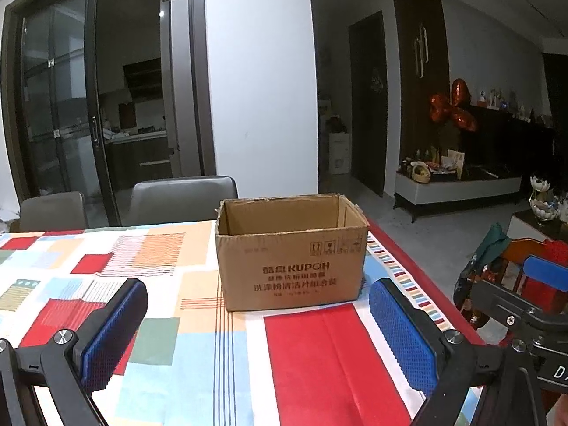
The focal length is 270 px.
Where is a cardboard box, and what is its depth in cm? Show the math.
Pixel: (291, 256)
Opposite edges: (217, 257), (365, 247)
Apparent size = √((365 − 217)² + (257 − 247)²) = 148 px
Actual size ≈ 22.5 cm
Depth = focal length × actual size / apparent size = 270 × 22.5 / 148 = 41.0 cm
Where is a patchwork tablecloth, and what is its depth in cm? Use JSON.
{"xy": [42, 299], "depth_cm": 42.9}
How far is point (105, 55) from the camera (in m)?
2.876
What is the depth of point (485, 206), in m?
2.328
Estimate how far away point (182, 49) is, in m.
1.369
